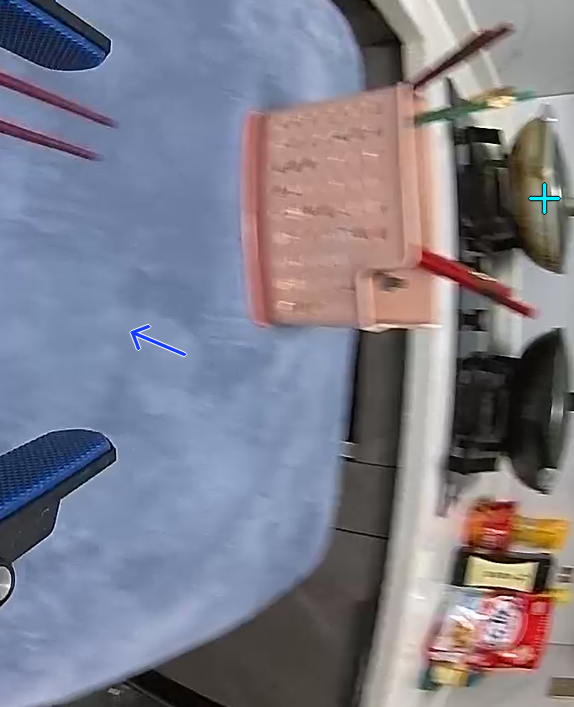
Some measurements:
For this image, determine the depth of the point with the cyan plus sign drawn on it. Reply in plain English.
The distance from the camera to the point with the cyan plus sign drawn on it comes out to 81.8 centimetres.
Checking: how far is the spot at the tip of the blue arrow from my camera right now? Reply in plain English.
From the viewpoint of this photo, the spot at the tip of the blue arrow is 33.2 centimetres away.
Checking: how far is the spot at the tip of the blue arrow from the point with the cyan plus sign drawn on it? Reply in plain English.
The direct distance between the spot at the tip of the blue arrow and the point with the cyan plus sign drawn on it works out to 78.2 centimetres.
